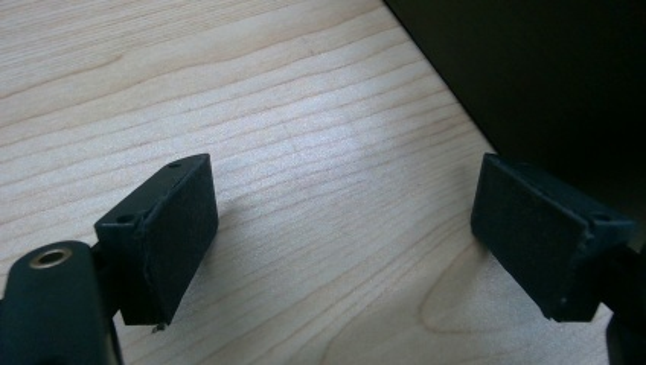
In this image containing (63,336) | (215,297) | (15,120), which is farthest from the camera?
(15,120)

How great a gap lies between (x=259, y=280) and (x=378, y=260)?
0.04 m

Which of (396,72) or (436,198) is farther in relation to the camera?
(396,72)

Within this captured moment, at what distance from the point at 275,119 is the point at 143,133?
0.149ft

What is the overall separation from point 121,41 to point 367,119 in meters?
0.10

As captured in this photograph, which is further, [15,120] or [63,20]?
[63,20]

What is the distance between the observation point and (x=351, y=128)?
0.12m

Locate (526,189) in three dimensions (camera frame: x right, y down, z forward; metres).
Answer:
(0.045, 0.001, 0.072)

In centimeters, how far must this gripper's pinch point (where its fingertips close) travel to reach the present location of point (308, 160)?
1.0

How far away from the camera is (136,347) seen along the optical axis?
0.285ft

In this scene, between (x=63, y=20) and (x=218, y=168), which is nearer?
(x=218, y=168)

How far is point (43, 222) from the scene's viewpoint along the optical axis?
100 mm

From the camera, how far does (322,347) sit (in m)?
0.09

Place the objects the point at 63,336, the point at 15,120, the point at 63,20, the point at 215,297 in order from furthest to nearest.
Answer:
the point at 63,20, the point at 15,120, the point at 215,297, the point at 63,336

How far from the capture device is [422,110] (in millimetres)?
119

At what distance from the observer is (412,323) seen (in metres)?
0.09

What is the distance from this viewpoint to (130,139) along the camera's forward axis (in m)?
0.11

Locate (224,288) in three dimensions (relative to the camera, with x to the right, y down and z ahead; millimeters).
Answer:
(-28, 30, 93)

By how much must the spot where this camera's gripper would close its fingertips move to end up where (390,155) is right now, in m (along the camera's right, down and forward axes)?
(0.018, -0.004, 0.004)

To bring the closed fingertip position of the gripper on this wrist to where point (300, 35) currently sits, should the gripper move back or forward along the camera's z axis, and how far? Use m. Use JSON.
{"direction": "forward", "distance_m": 0.026}

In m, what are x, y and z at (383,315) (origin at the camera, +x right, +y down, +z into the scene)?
(0.016, 0.037, 0.091)

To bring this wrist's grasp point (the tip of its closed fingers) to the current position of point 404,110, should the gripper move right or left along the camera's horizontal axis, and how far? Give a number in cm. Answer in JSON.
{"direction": "right", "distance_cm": 2.5}

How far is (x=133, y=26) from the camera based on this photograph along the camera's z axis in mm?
135

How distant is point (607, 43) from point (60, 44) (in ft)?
0.58

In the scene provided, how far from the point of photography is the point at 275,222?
0.10 m

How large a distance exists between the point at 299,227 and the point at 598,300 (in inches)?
2.82

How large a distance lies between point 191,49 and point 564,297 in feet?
0.46
